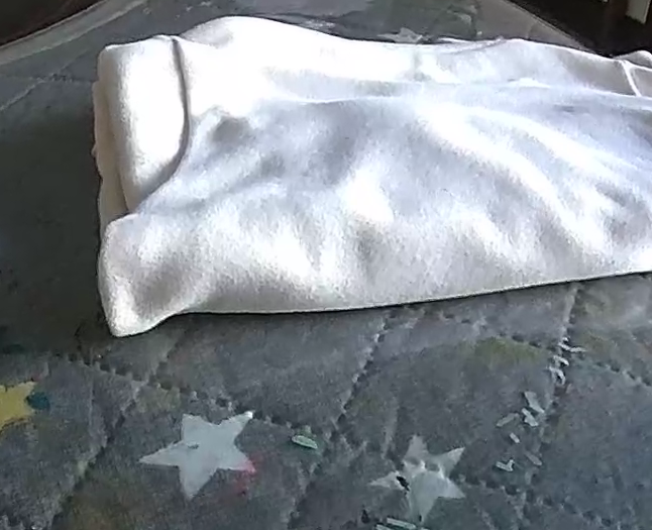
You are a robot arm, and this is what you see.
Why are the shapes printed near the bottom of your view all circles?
They aren't circles; the clear printed shapes there are stars.
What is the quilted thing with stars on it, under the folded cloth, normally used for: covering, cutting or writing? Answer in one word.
Covering
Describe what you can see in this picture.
A folded white piece of fabric, probably a garment, lies on a grey quilted surface decorated with stars.
The spot at <10, 395> and the spot at <10, 161>: how much farther off is the second one? Report lengths in mm. No need to be exact. Number only.
100
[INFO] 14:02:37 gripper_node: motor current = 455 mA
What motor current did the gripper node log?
The gripper node logged a motor current of 455 mA.
